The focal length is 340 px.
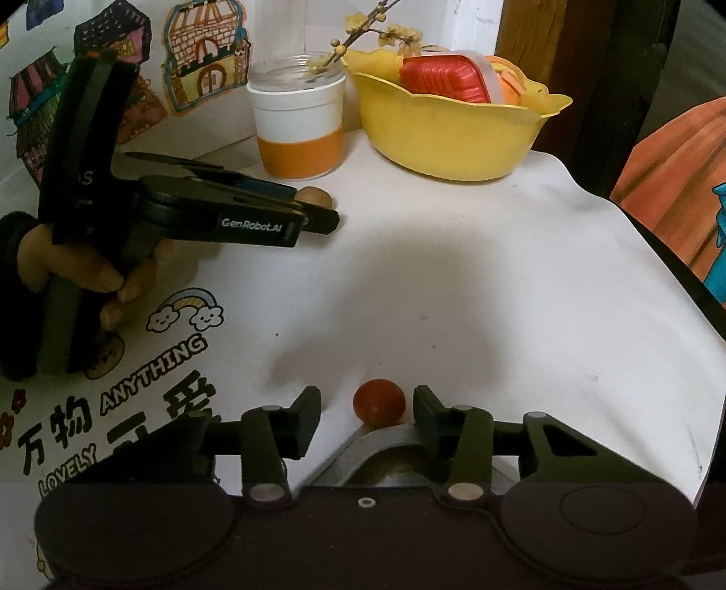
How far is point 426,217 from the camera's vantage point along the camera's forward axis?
0.873 feet

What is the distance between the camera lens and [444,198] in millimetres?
282

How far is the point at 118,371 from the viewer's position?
0.572ft

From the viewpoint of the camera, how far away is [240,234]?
0.491 ft

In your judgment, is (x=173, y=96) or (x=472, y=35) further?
(x=472, y=35)

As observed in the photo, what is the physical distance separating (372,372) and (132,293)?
0.478ft

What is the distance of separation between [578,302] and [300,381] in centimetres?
20.7

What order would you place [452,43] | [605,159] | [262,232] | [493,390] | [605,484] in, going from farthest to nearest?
[605,159], [452,43], [493,390], [262,232], [605,484]

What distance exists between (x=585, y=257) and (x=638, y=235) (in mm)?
117

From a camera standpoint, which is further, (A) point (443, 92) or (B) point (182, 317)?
(A) point (443, 92)

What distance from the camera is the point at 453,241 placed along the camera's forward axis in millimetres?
252

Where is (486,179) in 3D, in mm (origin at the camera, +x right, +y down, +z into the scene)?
(110, -122, 281)

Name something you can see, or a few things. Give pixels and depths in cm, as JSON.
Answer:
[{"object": "white cloth", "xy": [477, 282], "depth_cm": 22.9}, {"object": "small red fruit", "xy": [379, 402], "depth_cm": 15.8}]

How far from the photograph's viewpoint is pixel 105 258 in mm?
135

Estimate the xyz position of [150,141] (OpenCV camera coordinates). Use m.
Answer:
(-0.180, -0.142, 0.214)

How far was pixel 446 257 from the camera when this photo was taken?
24.1 cm

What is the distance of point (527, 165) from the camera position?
32.5 centimetres

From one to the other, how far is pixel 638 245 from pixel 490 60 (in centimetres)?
24.5
